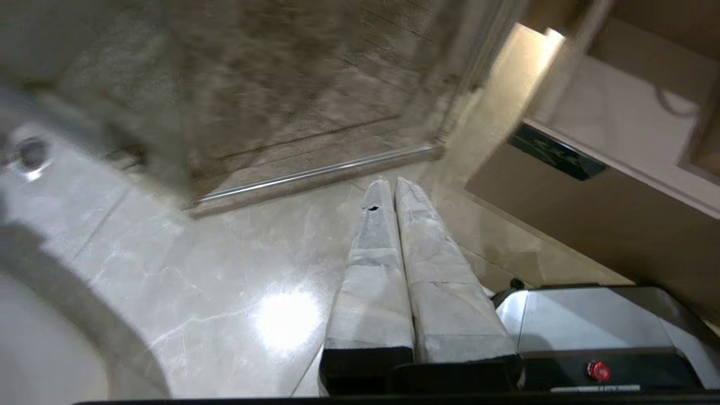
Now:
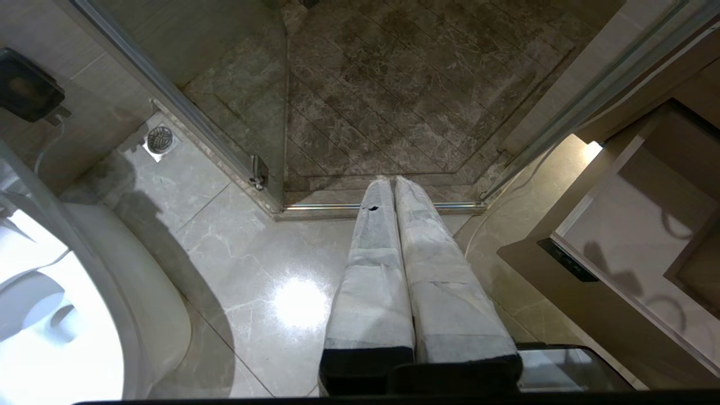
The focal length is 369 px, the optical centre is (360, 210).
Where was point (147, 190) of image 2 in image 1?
[25, 218]
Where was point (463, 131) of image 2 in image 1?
[399, 67]
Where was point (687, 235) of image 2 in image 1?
[691, 111]
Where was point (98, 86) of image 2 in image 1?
out of view
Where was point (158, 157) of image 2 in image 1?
[33, 175]
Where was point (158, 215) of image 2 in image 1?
[44, 245]
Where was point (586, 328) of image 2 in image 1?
[597, 255]
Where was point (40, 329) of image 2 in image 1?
out of view
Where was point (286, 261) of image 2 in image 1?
[215, 266]
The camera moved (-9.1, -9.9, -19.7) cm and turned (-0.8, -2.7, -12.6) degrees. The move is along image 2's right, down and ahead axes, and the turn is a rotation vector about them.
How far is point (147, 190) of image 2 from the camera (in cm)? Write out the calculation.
Match in image 1: (25, 218)
Lens distortion: small
With the camera's turn undone = (25, 218) rotated by (0.8, 2.7, 12.6) degrees = (62, 144)
Shift in x = 62 - 147 = -85 px
Pixels from centre = 62 - 360 = -298 px
Depth = (focal length * move right - pixels from centre * move ahead) / shift = (369 * (-9.1) - (-298) * (-19.7)) / (-85) = (-3357.9 - 5870.6) / (-85) = -9228.5 / (-85) = 108.6 cm
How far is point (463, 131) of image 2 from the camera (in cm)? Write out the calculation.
Match in image 1: (399, 67)
Lens distortion: small
With the camera's turn undone = (399, 67) rotated by (0.8, 2.7, 12.6) degrees = (448, 74)
Shift in y = 74 - 131 = -57 px
Pixels from centre = 74 - 210 = -136 px
Depth = (focal length * move down - pixels from centre * move ahead) / shift = (369 * (-9.9) - (-136) * (-19.7)) / (-57) = (-3653.1 - 2679.2) / (-57) = -6332.3 / (-57) = 111.1 cm
